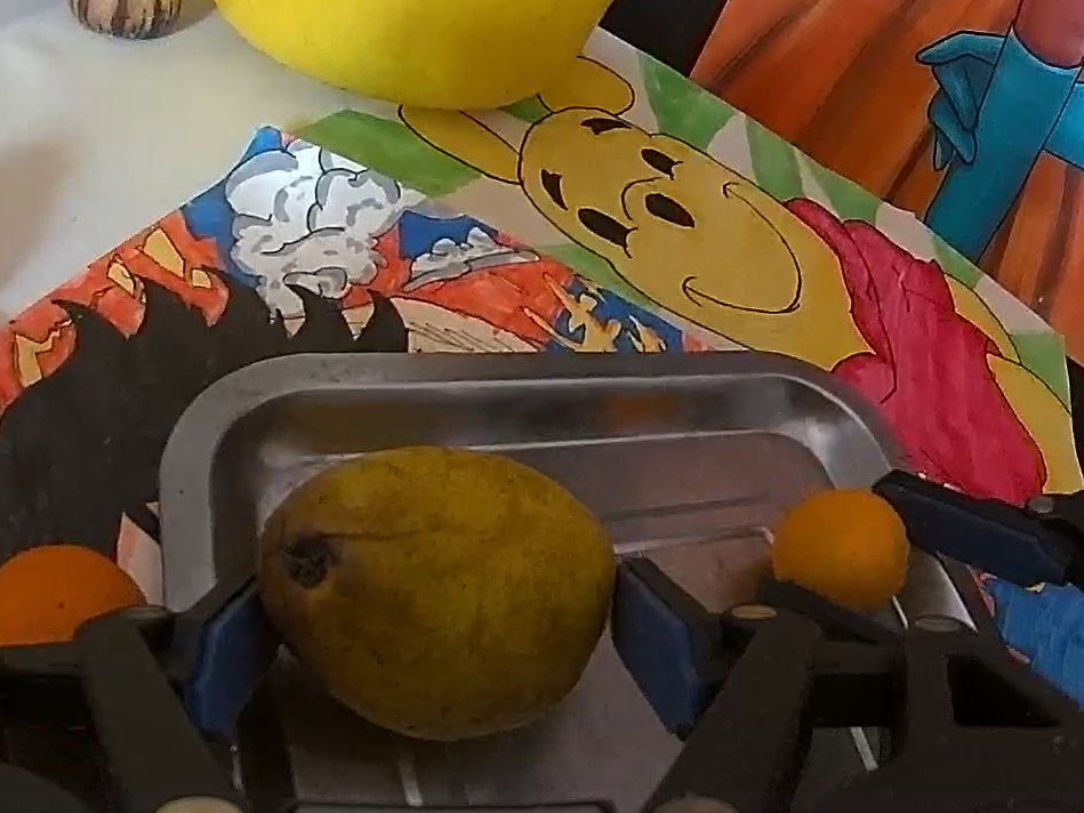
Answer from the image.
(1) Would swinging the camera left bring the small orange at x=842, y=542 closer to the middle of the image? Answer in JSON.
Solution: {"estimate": "no"}
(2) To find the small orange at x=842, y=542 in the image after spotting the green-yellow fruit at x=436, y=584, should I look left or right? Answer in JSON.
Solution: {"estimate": "right"}
